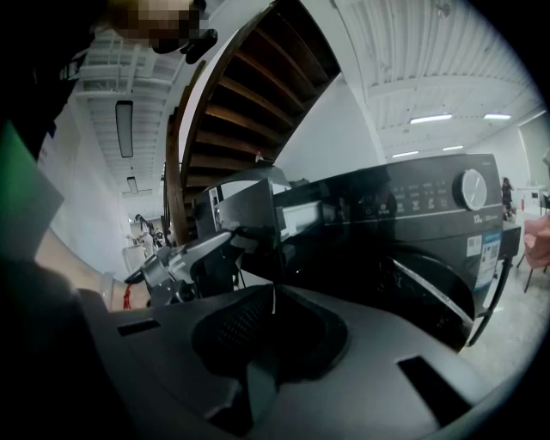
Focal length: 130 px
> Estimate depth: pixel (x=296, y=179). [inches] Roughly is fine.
75 in.
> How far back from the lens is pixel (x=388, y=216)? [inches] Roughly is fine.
7 in.
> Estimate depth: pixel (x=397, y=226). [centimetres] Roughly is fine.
17 cm.
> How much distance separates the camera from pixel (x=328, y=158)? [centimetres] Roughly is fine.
157 cm.
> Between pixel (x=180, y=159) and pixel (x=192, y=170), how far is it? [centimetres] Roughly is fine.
32 cm.
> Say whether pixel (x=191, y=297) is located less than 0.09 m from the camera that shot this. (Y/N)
N.
